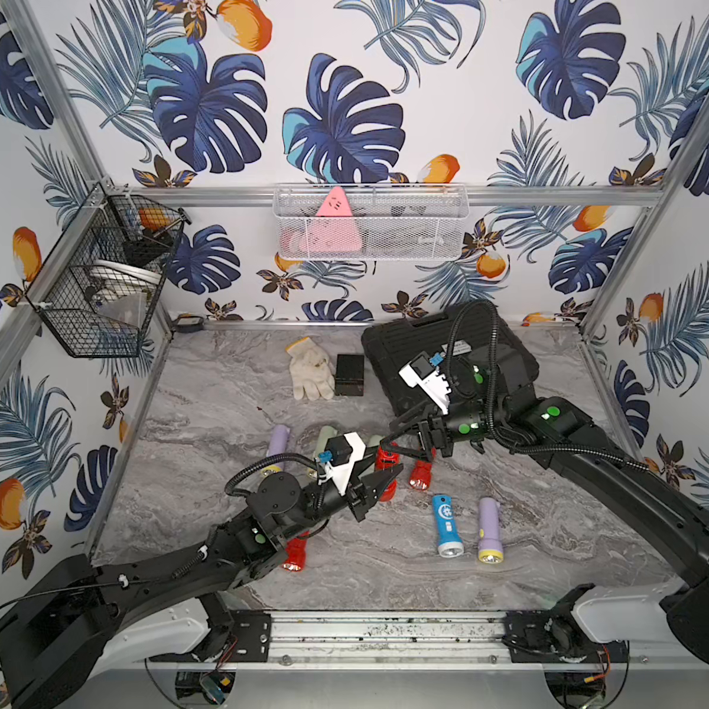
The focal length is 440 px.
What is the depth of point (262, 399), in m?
1.08
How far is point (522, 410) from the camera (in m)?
0.59
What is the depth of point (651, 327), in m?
1.01
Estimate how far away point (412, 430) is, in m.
0.62
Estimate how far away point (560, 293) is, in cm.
120.8
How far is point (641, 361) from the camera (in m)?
1.03
